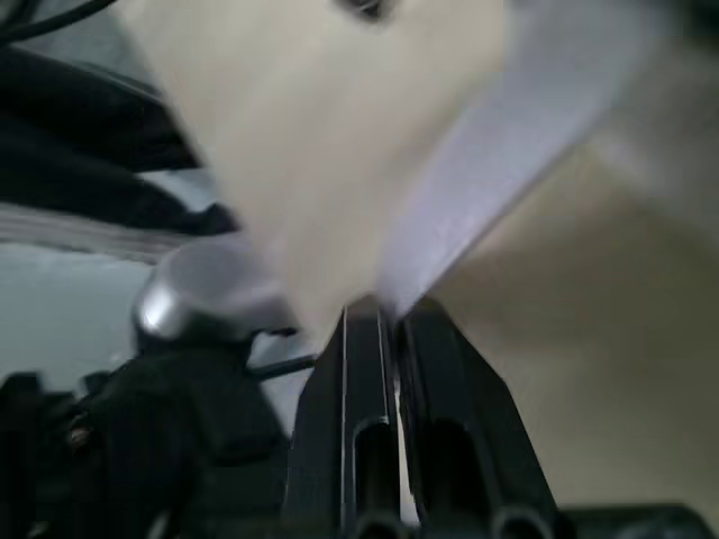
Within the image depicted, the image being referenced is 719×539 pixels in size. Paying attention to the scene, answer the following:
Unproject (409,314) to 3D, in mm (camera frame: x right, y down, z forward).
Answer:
(9, 8, 80)

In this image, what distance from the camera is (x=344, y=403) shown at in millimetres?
66

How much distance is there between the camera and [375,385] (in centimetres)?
6.7

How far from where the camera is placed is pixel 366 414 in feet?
0.210

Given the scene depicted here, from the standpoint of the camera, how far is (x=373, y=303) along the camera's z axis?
0.082 m

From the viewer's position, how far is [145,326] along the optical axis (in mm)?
327

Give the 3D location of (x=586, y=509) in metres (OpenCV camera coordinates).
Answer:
(0.028, 0.029, 0.054)

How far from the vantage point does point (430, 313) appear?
0.260ft

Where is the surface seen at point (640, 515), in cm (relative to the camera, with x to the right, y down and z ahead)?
(3.4, 2.9, 5.2)

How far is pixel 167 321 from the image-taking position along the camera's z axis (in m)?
0.318

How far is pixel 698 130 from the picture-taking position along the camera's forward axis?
9.8cm

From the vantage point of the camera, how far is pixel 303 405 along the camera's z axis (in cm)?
6.7
